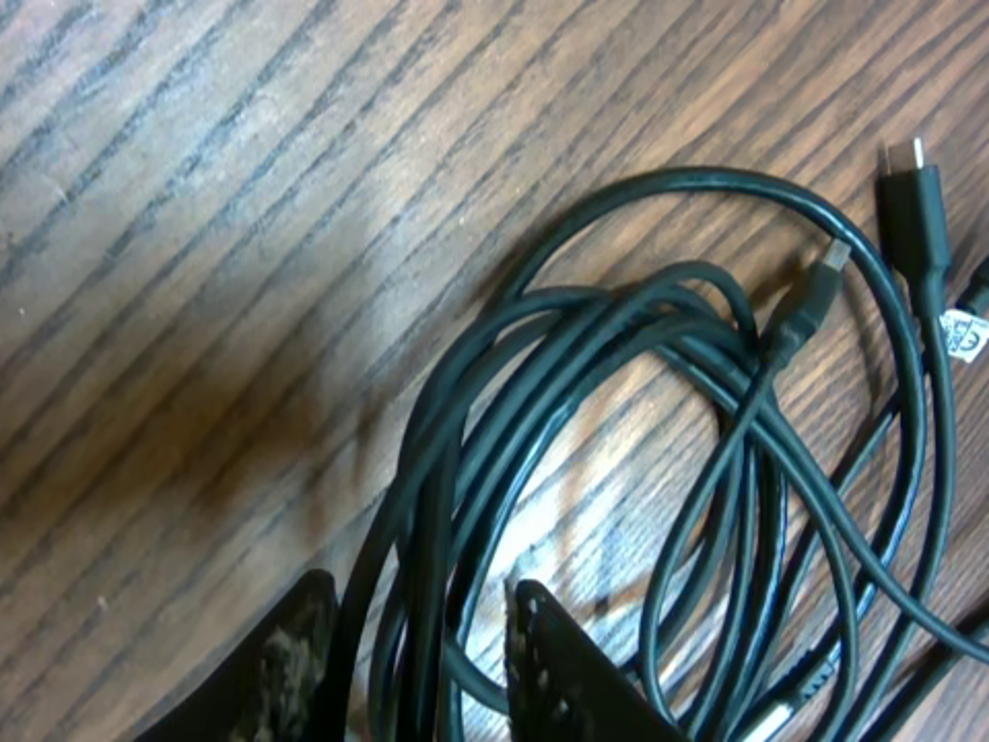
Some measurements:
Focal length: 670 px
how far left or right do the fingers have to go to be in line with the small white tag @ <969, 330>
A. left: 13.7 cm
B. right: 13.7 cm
B
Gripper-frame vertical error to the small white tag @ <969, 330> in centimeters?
up: 0.7 cm
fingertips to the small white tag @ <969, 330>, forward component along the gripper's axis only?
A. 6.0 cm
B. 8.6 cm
B
